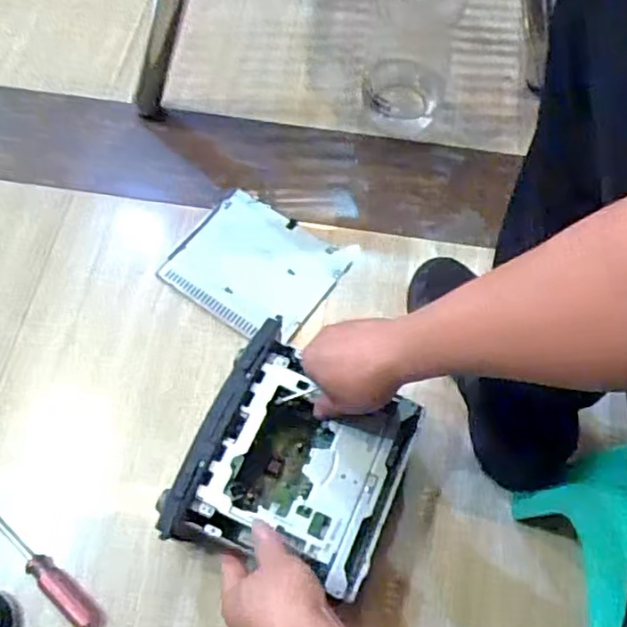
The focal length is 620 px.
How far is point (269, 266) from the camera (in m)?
0.75
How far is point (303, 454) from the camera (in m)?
0.52
